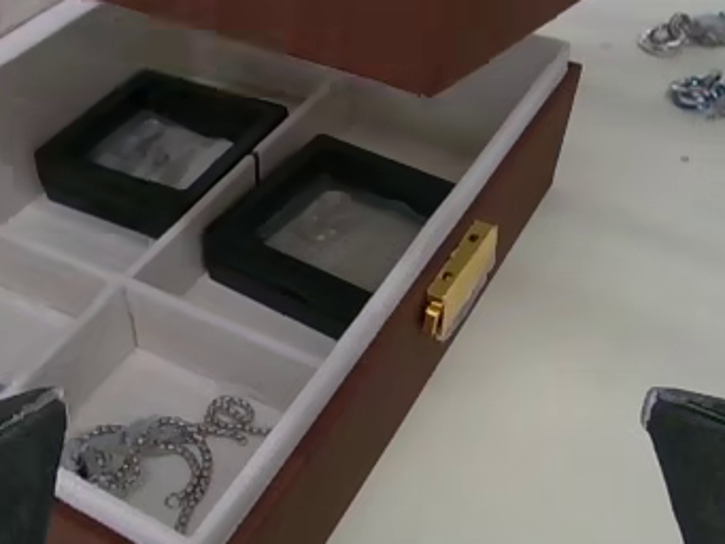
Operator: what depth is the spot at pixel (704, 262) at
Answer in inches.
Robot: 11.9 inches
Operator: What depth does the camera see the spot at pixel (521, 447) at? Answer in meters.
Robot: 0.243 meters
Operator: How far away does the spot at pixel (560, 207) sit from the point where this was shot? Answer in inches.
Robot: 12.8 inches
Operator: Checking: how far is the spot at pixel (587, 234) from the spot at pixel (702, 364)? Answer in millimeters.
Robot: 67 millimeters
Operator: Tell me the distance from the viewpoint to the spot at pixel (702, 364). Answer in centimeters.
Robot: 26.8 centimeters
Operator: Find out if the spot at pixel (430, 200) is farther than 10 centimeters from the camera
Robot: yes
